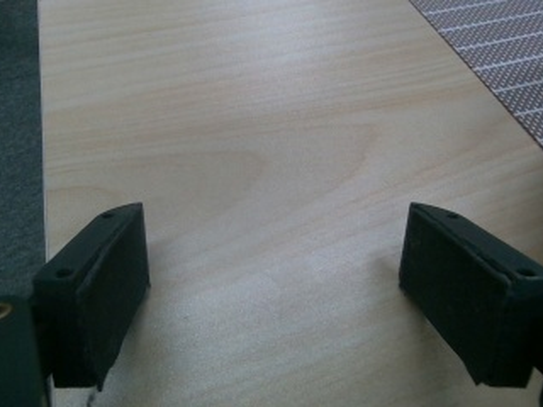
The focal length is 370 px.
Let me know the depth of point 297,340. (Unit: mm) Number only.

97

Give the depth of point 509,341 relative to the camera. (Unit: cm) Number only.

6.7

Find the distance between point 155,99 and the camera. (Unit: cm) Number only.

13.6

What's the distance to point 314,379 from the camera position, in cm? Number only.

9.3

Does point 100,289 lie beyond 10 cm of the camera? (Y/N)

N.

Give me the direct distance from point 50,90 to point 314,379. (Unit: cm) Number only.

13.7

